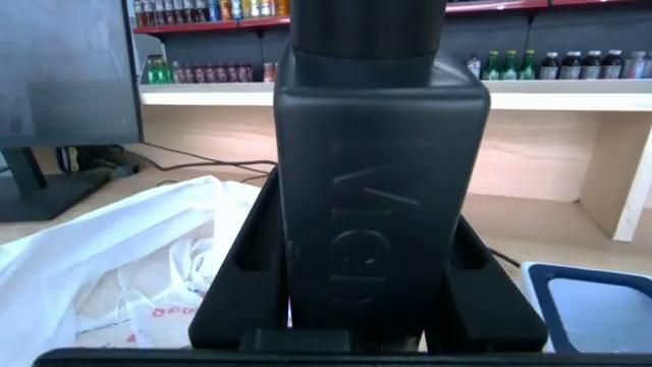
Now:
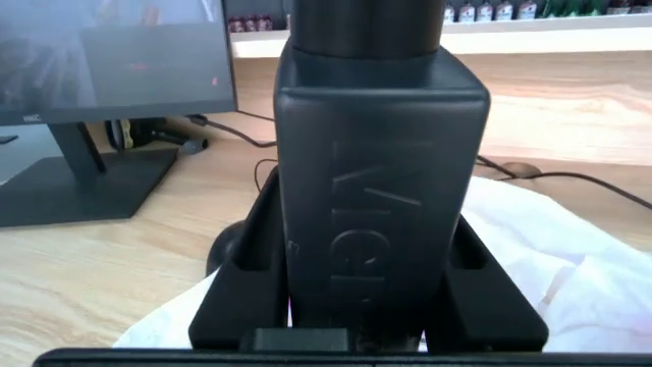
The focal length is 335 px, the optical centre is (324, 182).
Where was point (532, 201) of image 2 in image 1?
hidden
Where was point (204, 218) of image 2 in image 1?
hidden
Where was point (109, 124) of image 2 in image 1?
[60, 151]
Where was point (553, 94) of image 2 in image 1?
hidden
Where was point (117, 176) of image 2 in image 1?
[53, 191]
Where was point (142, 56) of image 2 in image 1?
[71, 102]
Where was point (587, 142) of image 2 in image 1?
hidden
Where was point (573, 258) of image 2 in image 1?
hidden
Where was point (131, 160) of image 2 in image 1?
[70, 180]
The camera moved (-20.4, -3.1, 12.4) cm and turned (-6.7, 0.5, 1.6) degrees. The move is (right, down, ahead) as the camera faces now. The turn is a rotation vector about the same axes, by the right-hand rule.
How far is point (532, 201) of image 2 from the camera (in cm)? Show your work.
Same point in image 1: hidden, so can't triangulate
Depth ~ 23.7 cm
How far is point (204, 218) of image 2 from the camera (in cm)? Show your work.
Same point in image 1: hidden, so can't triangulate
Depth ~ 39.8 cm
